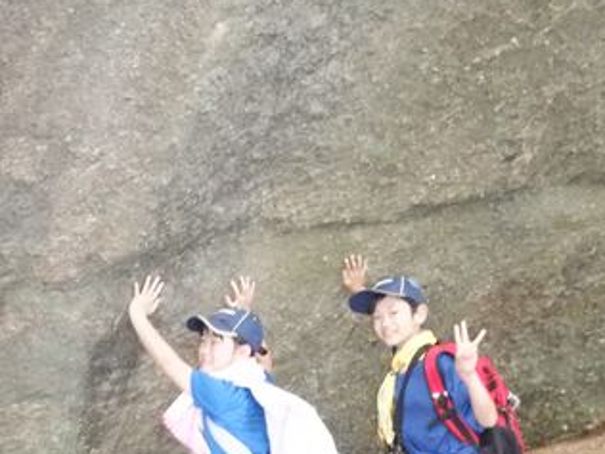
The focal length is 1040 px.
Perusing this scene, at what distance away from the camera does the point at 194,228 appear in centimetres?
388

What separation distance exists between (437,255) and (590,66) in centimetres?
98

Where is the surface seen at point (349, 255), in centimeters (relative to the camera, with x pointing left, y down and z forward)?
(-18, 12, 423)

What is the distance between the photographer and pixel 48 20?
3.41 meters

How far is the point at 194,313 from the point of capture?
3953mm

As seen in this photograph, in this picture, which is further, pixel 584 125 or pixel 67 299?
pixel 584 125

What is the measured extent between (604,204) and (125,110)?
2.26 m

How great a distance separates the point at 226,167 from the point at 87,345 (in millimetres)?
844

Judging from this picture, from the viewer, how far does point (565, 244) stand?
15.4 feet

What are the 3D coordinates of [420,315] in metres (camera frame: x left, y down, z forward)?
(-0.41, 0.31, 3.74)

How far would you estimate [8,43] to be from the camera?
3.38m

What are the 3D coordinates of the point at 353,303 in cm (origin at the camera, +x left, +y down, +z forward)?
(-18, 28, 383)

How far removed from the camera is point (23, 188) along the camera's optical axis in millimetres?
3564

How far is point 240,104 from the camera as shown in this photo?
379cm

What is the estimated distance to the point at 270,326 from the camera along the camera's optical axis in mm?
4138

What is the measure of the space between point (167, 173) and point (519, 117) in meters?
1.50

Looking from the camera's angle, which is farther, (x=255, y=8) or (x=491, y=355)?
(x=491, y=355)

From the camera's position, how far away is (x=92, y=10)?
11.3 ft

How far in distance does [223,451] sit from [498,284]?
173 cm

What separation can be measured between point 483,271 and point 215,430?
65.2 inches
